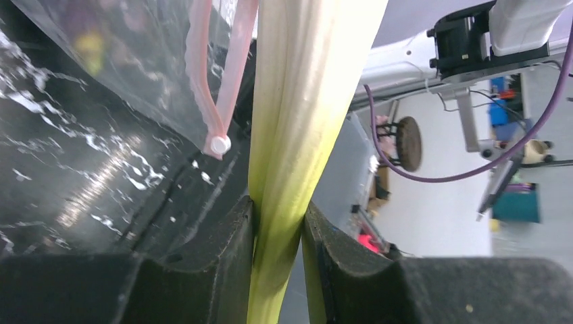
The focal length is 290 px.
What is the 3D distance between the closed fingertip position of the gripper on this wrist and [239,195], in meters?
0.42

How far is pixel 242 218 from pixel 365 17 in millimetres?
76

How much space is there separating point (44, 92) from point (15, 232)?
0.16m

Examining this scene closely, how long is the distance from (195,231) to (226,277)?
0.44 metres

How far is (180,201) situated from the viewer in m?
0.47

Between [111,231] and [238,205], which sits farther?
[111,231]

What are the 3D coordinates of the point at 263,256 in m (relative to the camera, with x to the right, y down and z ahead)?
(-0.007, 0.040, 0.126)

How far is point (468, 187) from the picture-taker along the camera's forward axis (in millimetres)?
2282

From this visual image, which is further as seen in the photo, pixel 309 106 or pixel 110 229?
pixel 110 229

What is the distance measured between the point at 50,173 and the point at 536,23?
1.876 feet

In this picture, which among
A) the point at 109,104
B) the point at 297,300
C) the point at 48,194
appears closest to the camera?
the point at 48,194

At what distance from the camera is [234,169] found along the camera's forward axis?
55.8cm

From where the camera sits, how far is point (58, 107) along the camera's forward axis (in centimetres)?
35.2

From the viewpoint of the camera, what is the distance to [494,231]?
221.7 cm

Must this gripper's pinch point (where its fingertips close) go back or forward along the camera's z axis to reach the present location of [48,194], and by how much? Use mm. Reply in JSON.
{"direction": "forward", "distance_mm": 190}

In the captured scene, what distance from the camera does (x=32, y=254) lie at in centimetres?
32.5

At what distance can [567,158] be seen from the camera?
2195mm

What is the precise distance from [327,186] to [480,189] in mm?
2009

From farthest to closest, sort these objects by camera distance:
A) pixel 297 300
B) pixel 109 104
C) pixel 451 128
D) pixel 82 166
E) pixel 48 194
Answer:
pixel 451 128, pixel 297 300, pixel 109 104, pixel 82 166, pixel 48 194

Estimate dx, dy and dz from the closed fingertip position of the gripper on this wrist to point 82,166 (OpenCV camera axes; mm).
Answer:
(-251, -16, 218)

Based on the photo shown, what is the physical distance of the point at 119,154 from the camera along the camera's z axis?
0.40 m

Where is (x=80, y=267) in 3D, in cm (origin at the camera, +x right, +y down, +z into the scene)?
(-2.2, 1.2, 3.2)

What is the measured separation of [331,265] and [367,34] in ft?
0.23

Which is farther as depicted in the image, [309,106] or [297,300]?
[297,300]

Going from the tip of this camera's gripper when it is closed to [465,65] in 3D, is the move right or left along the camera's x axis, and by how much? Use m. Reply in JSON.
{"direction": "right", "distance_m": 0.263}

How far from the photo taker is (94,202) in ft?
1.23

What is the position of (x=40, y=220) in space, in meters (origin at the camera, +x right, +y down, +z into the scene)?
(-0.277, 0.064, 0.331)
